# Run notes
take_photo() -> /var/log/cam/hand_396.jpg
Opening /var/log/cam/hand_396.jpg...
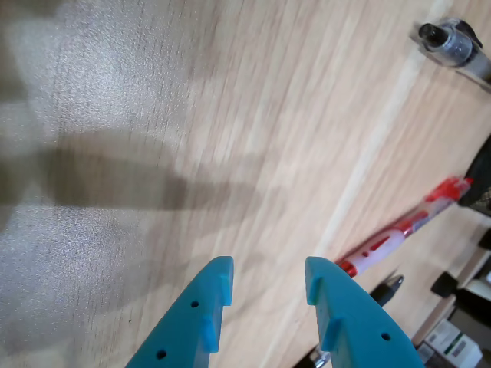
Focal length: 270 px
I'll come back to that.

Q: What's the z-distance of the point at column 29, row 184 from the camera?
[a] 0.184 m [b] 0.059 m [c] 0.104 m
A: [c]
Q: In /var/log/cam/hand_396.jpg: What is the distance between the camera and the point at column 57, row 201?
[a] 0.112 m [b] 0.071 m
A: [a]
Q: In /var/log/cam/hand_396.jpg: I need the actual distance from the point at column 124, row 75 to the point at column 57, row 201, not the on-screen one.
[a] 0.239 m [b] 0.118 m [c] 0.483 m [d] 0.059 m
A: [d]
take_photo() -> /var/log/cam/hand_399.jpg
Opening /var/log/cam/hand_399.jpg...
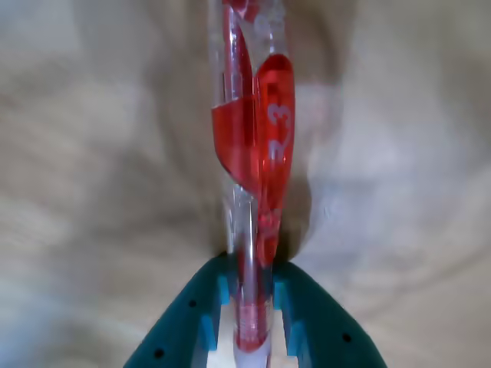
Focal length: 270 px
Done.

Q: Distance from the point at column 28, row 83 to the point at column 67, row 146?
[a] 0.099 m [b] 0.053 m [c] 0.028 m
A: [c]
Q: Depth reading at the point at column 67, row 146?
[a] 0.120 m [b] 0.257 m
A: [a]
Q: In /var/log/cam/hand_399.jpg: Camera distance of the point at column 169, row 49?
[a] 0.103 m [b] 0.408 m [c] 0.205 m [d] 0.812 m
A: [a]
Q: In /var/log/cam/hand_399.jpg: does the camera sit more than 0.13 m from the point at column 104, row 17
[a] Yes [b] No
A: [b]
